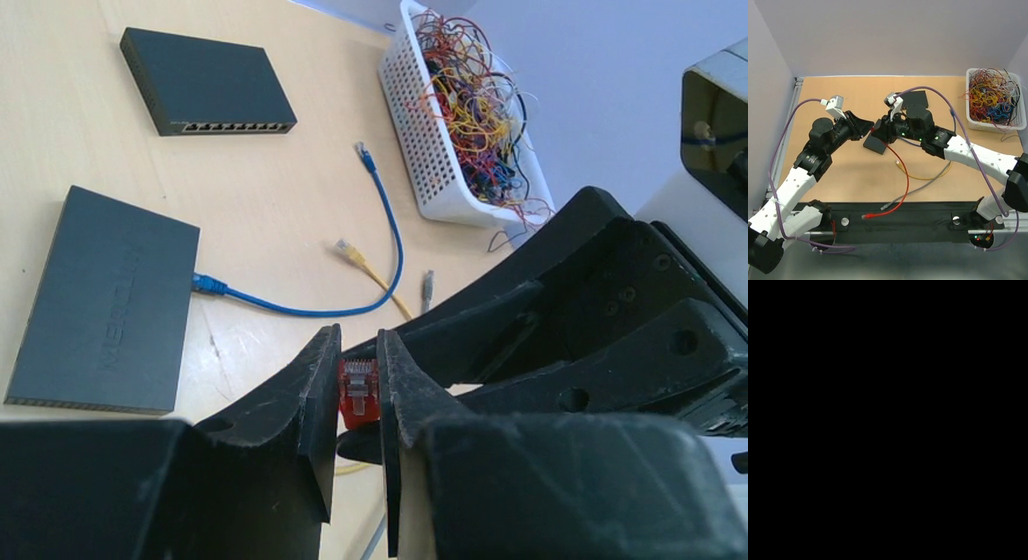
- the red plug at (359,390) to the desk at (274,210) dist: 37.4 centimeters
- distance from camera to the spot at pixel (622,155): 70.5 centimeters
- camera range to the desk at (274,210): 48.8 centimeters
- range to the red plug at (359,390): 14.7 centimeters
